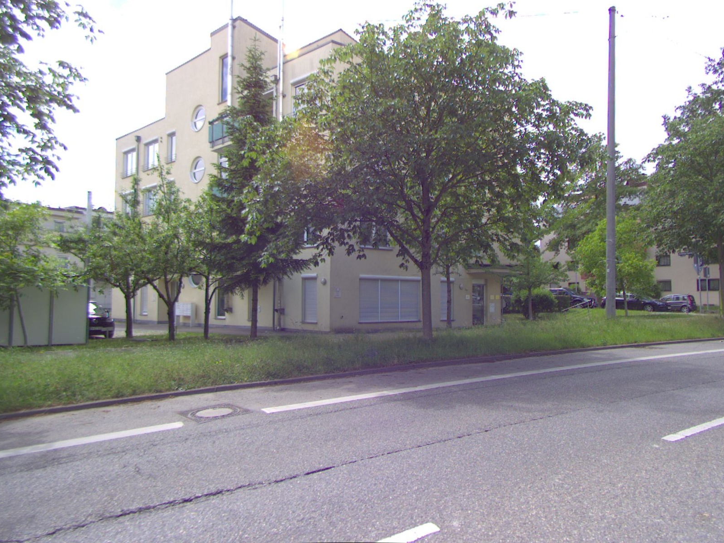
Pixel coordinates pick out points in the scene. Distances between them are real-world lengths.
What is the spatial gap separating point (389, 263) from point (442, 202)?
714 cm

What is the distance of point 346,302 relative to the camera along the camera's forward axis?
19.5 meters

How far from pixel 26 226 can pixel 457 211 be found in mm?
12694

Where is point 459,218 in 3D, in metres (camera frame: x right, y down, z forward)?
(3.02, -1.59, 13.93)

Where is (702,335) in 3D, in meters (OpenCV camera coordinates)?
(10.92, 1.98, 14.45)

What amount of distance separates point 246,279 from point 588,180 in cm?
3977

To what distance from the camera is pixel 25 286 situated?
13473 millimetres

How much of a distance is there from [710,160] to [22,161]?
918 inches

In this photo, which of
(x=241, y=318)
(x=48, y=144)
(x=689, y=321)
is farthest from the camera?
(x=241, y=318)

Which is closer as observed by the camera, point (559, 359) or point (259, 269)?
point (559, 359)

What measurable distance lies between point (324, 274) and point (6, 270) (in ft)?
35.5

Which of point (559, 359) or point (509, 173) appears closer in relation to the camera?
point (559, 359)

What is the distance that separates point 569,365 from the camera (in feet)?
28.5

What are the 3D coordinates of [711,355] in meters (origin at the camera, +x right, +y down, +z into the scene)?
(7.55, 1.75, 9.74)

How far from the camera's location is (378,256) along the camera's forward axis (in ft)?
67.7

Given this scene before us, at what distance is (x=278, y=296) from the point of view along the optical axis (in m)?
20.7

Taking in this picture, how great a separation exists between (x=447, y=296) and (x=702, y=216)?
1081 centimetres

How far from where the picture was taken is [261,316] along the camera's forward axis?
70.3ft

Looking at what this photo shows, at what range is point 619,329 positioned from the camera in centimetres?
1336

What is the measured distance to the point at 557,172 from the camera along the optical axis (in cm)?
1087

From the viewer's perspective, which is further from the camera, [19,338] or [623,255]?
[623,255]

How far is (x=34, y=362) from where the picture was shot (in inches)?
316

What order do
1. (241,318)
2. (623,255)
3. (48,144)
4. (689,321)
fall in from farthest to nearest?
1. (623,255)
2. (241,318)
3. (689,321)
4. (48,144)
